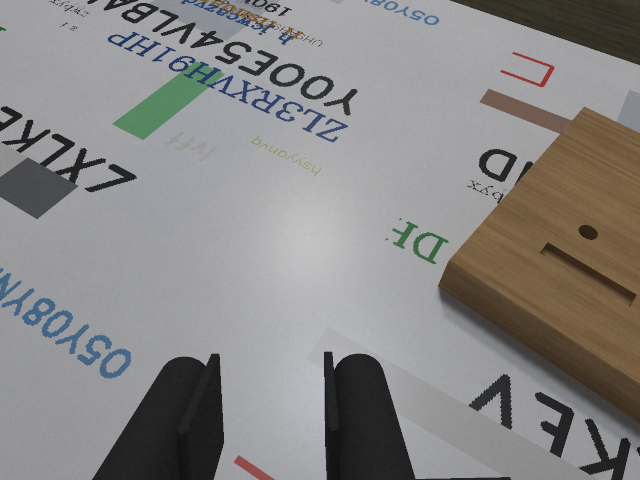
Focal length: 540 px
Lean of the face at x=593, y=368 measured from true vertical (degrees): 0
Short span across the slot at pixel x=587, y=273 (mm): 8
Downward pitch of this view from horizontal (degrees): 52
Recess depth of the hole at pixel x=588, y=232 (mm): 8
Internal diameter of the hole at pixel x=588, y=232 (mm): 9
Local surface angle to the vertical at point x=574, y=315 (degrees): 90
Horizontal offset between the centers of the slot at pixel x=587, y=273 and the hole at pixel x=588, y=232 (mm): 25
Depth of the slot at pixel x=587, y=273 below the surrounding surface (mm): 4
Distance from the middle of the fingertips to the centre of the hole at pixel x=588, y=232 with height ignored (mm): 176
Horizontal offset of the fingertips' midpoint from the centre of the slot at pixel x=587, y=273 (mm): 156
